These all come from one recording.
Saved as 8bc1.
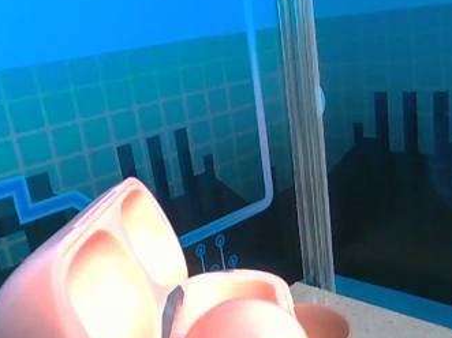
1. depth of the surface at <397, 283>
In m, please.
0.803 m
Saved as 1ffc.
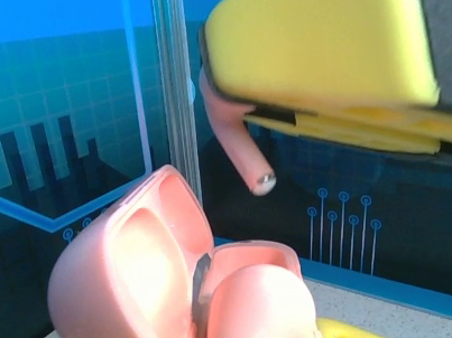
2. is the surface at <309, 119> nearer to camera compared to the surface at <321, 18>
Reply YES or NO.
NO
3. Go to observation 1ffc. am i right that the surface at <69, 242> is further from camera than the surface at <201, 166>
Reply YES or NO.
NO
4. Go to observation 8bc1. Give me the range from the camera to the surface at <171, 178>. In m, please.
0.684 m
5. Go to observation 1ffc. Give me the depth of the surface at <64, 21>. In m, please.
0.609 m
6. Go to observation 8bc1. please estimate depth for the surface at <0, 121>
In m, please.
0.532 m
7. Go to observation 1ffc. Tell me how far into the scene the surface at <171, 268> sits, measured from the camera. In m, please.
0.066 m
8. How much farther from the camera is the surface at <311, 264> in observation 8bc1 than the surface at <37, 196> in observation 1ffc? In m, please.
0.267 m
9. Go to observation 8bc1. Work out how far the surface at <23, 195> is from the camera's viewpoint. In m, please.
0.553 m
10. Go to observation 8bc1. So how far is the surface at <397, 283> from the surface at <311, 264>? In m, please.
0.142 m
